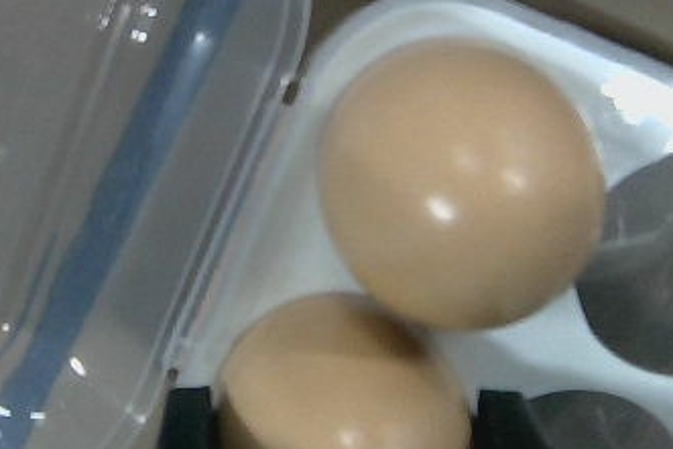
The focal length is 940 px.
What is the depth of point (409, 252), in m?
0.13
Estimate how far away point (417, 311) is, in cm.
13.7
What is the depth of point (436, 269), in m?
0.13
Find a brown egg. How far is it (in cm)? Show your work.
Position in the image: (342, 415)
Edges: (220, 445), (470, 445)
Span in pixels = 470 - 220 = 250 px
Actual span ≈ 3.8 cm
Distance = focal length × actual span / span in pixels = 940 × 3.8 / 250 = 14.3 cm
